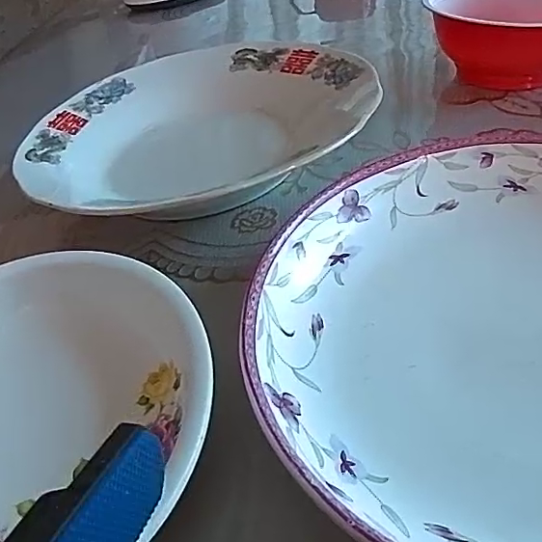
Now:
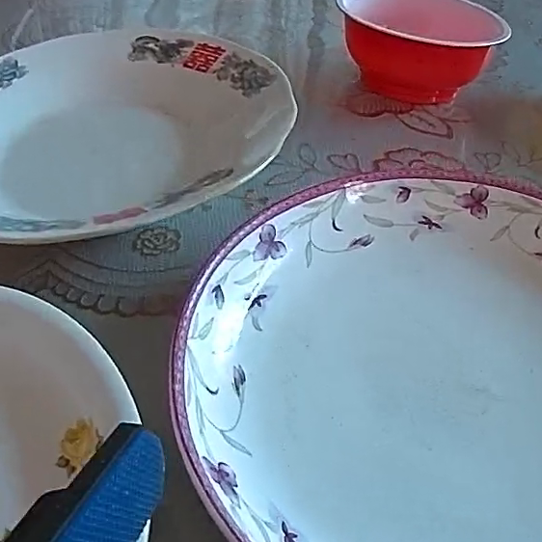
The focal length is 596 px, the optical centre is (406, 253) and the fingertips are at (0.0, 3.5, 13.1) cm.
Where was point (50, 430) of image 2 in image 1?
[134, 375]
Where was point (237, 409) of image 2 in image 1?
[312, 351]
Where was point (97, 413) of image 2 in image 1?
[177, 357]
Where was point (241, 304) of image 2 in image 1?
[323, 261]
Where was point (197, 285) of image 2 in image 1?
[278, 240]
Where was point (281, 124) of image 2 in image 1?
[367, 105]
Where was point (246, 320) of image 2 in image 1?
[328, 275]
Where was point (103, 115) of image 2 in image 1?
[207, 122]
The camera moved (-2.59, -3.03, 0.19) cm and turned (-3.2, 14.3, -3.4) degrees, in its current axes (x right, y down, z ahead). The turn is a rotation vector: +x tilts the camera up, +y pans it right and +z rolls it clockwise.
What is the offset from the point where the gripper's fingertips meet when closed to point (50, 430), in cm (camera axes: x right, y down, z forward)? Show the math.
Match in image 1: (134, 375)
Lens distortion: too large to triangulate
Depth ≈ 15.6 cm
Right of the camera ≈ -11.1 cm
Down from the camera ≈ 5.5 cm
Offset = (right, down, depth) - fingertips = (-11.1, 5.5, 15.6) - (0.0, 3.5, 13.1) = (-11.1, 2.0, 2.5) cm
Between the fingers? no
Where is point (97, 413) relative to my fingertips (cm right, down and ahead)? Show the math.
Match in image 1: (177, 357)
Lens distortion: too large to triangulate
Depth ≈ 15.4 cm
Right of the camera ≈ -9.1 cm
Down from the camera ≈ 4.7 cm
Offset = (right, down, depth) - fingertips = (-9.1, 4.7, 15.4) - (0.0, 3.5, 13.1) = (-9.1, 1.2, 2.3) cm
Between the fingers? no
